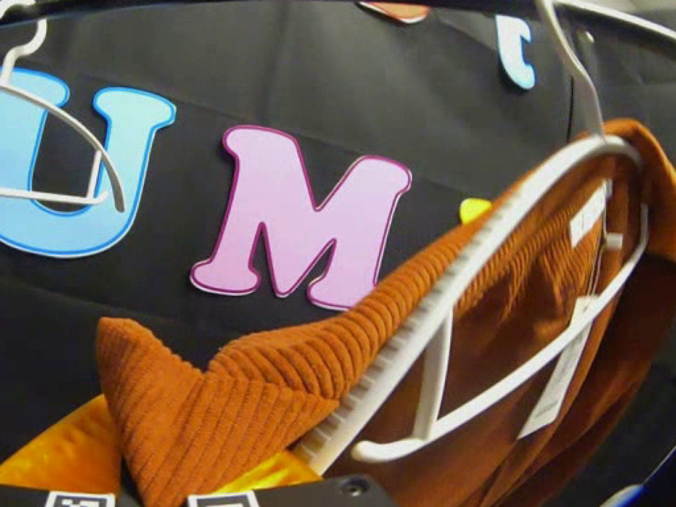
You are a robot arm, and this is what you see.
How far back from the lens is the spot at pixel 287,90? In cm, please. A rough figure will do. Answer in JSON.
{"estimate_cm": 64}
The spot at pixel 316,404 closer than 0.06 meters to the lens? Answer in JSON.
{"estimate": false}
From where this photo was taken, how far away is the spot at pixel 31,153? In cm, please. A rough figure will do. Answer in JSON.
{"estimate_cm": 45}
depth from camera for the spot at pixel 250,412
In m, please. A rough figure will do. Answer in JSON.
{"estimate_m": 0.11}
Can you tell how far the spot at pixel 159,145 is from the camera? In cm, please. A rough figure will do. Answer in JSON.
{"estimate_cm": 55}
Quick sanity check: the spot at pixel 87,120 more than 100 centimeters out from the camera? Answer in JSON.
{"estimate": false}
